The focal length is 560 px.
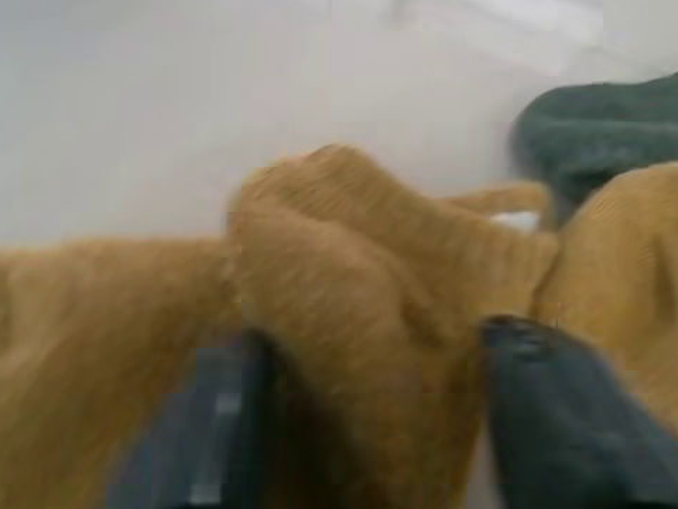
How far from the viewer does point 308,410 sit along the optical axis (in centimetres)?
8.0

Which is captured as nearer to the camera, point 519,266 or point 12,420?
point 12,420

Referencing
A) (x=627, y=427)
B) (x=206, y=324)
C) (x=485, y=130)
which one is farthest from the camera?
(x=485, y=130)

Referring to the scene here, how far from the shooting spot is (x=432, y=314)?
0.095 meters

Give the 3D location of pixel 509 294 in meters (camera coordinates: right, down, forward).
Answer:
(0.032, 0.008, 0.105)

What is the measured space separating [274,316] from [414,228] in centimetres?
3.6

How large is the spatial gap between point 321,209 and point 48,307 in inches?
1.95

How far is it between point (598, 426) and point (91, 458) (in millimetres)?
71

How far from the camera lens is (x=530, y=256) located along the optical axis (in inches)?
4.28

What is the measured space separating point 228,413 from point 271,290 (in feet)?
0.081

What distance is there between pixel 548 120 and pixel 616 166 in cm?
2.8

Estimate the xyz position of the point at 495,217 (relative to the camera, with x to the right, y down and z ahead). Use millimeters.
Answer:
(33, -8, 118)

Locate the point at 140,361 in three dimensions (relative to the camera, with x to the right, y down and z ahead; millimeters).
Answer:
(-33, 18, 91)

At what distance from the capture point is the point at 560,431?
0.064 meters

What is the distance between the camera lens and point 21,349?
8.6 centimetres

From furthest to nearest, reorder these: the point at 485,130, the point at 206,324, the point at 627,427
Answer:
the point at 485,130
the point at 206,324
the point at 627,427

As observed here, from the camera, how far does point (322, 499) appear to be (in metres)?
0.079

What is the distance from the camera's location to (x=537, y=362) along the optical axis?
7.2 cm

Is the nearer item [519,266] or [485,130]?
[519,266]

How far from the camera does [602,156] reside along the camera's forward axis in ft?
0.496

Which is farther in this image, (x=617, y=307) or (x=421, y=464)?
(x=617, y=307)

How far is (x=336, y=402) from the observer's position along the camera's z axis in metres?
0.077
